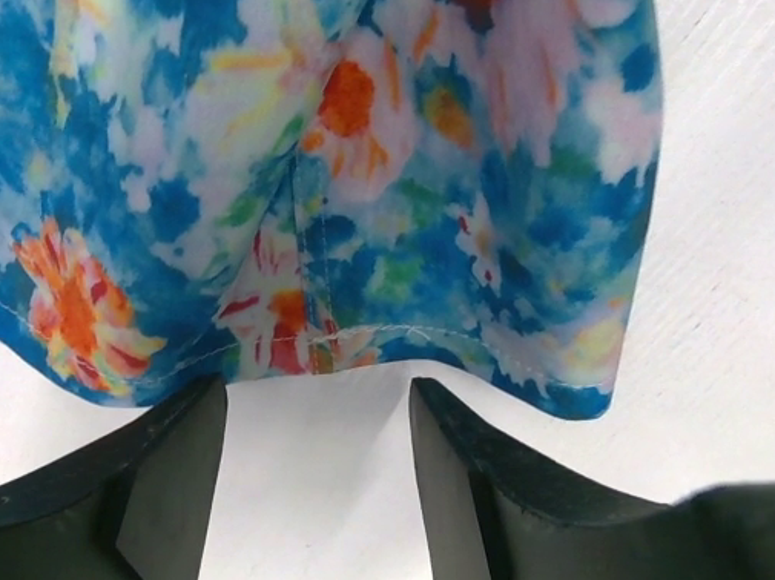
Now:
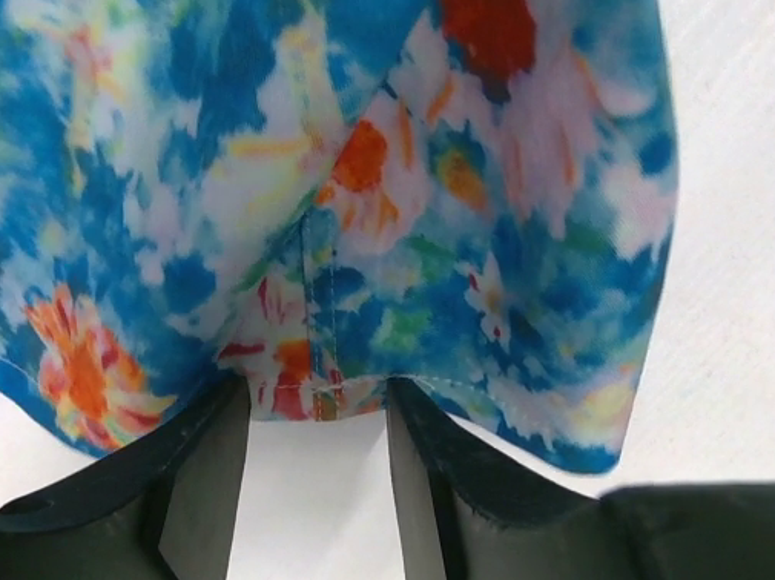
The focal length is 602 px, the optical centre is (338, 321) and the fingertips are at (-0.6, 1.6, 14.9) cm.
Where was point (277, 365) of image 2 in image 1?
[272, 316]
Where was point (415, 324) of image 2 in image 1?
[407, 272]
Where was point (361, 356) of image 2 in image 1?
[355, 306]
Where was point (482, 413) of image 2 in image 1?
[477, 362]
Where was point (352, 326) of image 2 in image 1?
[345, 275]
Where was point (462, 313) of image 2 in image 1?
[454, 259]
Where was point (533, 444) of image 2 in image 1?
[527, 391]
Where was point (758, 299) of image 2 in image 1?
[748, 247]
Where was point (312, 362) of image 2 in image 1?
[306, 313]
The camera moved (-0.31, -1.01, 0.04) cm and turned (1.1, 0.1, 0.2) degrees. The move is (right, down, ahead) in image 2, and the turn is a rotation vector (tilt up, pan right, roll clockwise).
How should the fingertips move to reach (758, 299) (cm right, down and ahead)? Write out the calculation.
Same point in image 1: (748, 247)
Lens distortion: small
Corrected for the turn = (748, 247) rotated by (-1.1, -0.1, -0.2) degrees = (745, 257)
Disparity in y = 257 − 299 = -42 px
Pixels from centre = 257 − 321 = -64 px
Depth = (focal length × move down − pixels from centre × move ahead) ÷ disparity = (602 × (-1.01) − (-64) × 0.04) ÷ (-42) = (-608.02 − (-2.56)) ÷ (-42) = -605.46 ÷ (-42) = 14.4 cm
Right of the camera ≈ 10.2 cm
Down from the camera ≈ -0.5 cm
From the fingertips = (right, down, depth) − fingertips = (10.2, -0.5, 14.4) − (-0.6, 1.6, 14.9) = (10.8, -2.1, -0.5) cm
If I closed now, would that point be between the fingertips? no
